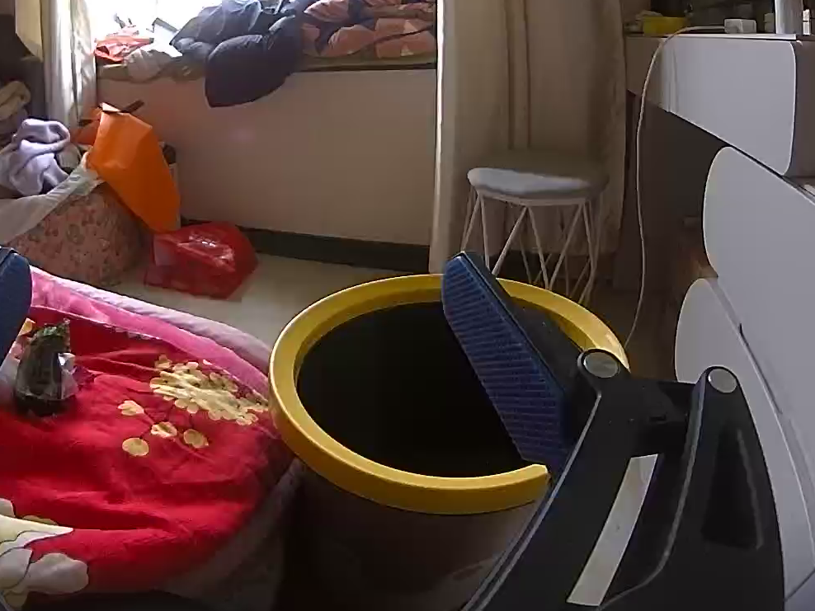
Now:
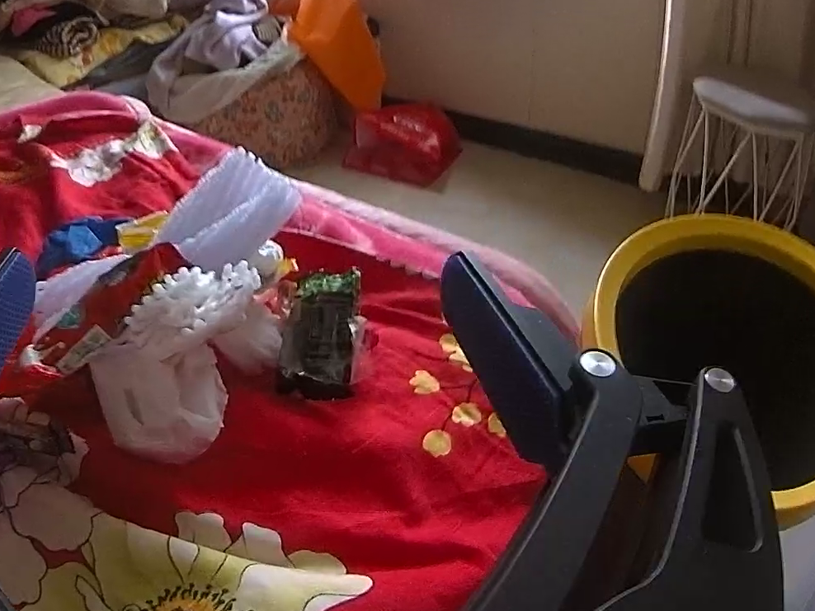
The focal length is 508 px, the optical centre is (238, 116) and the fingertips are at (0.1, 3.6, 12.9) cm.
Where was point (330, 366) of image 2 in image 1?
[48, 388]
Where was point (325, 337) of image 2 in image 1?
[45, 368]
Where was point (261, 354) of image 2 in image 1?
[4, 384]
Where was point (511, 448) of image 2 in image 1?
[207, 456]
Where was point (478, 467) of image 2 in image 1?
[174, 466]
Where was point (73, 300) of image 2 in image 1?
out of view
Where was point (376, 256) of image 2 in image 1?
[104, 325]
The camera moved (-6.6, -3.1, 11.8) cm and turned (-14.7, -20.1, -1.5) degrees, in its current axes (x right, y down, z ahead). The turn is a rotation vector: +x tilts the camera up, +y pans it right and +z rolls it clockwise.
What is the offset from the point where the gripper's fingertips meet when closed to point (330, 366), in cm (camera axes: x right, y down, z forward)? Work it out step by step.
Same point in image 1: (48, 388)
Lens distortion: too large to triangulate
Depth ≈ 23.8 cm
Right of the camera ≈ 4.8 cm
Down from the camera ≈ 13.0 cm
Offset = (right, down, depth) - fingertips = (4.8, 13.0, 23.8) - (0.1, 3.6, 12.9) = (4.7, 9.4, 10.9) cm
Between the fingers? no
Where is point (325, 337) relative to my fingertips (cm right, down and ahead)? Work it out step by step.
Same point in image 1: (45, 368)
Lens distortion: too large to triangulate
Depth ≈ 25.0 cm
Right of the camera ≈ 4.6 cm
Down from the camera ≈ 11.8 cm
Offset = (right, down, depth) - fingertips = (4.6, 11.8, 25.0) - (0.1, 3.6, 12.9) = (4.5, 8.2, 12.1) cm
Between the fingers? no
